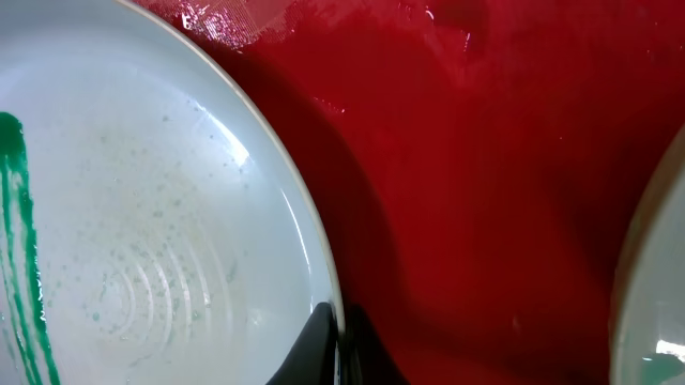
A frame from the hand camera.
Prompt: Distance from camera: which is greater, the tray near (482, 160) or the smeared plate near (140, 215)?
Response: The smeared plate is deeper.

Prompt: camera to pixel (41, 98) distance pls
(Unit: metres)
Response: 0.109 m from the camera.

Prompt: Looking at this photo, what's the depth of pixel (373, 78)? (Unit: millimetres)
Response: It's roughly 89 mm from the lens.

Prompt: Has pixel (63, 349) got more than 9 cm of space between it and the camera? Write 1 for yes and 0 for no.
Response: 1

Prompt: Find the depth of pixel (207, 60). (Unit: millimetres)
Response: I'd estimate 91 mm.

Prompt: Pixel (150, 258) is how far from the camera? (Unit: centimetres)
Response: It's roughly 11.2 cm from the lens.

